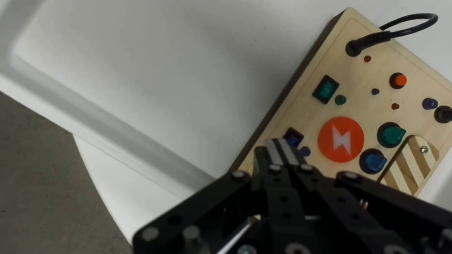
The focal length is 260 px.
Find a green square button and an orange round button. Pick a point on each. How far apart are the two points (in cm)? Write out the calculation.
Green square button: at (326, 89), depth ~ 21.8 cm
Orange round button: at (399, 80), depth ~ 21.8 cm
Offset across the image ~ 6.3 cm
Depth offset = 21.8 - 21.8 = 0.0 cm
Straight-line distance = sqrt(offset across the image**2 + depth offset**2) = sqrt(6.3**2 + 0.0**2) = 6.3 cm
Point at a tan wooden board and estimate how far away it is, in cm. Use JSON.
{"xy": [357, 85], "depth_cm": 22.1}
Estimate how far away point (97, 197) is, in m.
1.02
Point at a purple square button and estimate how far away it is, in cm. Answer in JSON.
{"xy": [293, 136], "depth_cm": 21.8}
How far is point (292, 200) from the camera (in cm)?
9.7
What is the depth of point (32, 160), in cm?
99.2
